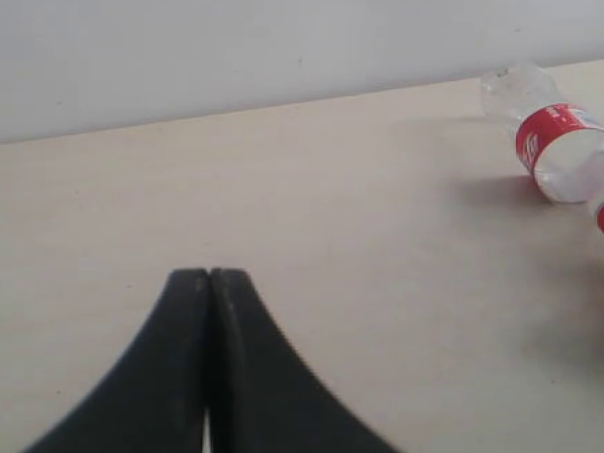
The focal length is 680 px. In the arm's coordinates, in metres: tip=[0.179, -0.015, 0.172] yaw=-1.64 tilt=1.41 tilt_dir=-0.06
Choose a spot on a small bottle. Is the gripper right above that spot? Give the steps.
Small bottle: at (568, 149)
Where the gripper would land: below the image
Gap right in the image ≈ 0.240 m
Gap up in the image ≈ 0.327 m
Image right, in the arm's axes = (cos(yaw), sin(yaw)) = (cos(-1.64), sin(-1.64)) = (-0.069, -0.998)
Image up, in the arm's axes = (-sin(yaw), cos(yaw)) = (0.998, -0.069)
Move = gap right × image right + gap up × image up = 0.240 × (-0.069, -0.998) + 0.327 × (0.998, -0.069) = (0.310, -0.262) m
Goal = tip + move = (0.179, -0.015) + (0.310, -0.262) = (0.489, -0.277) m
Length of the move = √(0.310² + (-0.262)²) = 0.406 m
Lined up (within 0.02 m)? 0.406 ≥ 0.02, so no
